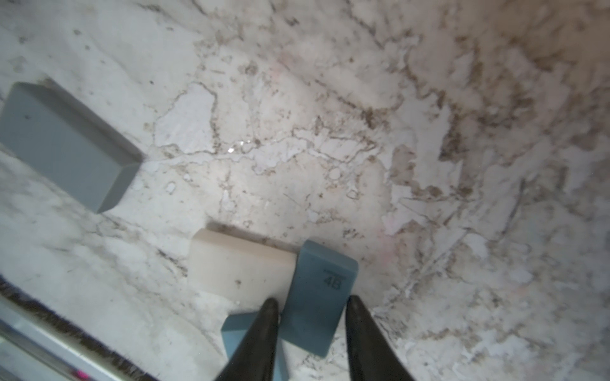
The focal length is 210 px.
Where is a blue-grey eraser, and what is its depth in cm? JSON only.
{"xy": [327, 271], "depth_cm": 8.9}
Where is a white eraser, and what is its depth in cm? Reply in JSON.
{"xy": [242, 270], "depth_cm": 9.1}
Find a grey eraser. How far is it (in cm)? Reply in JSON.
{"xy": [56, 135], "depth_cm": 7.9}
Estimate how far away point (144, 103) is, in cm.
8.5
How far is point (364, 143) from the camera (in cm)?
8.7
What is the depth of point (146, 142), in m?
0.09
